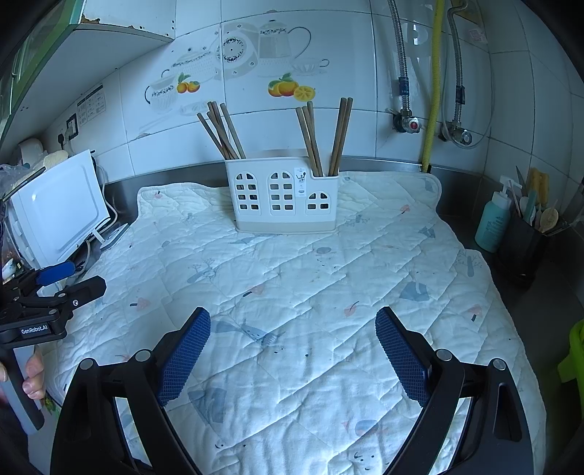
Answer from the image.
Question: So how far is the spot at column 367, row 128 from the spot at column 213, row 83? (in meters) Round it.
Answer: approximately 0.36 m

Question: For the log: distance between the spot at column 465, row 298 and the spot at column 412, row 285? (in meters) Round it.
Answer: approximately 0.09 m

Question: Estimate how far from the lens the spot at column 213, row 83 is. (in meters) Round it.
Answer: approximately 0.38 m

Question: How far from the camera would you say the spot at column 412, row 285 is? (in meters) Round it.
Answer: approximately 0.28 m

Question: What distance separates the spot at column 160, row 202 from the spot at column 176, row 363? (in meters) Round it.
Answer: approximately 0.57 m

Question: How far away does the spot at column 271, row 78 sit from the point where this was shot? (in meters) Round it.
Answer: approximately 0.38 m

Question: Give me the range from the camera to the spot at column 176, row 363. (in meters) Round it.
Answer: approximately 0.07 m

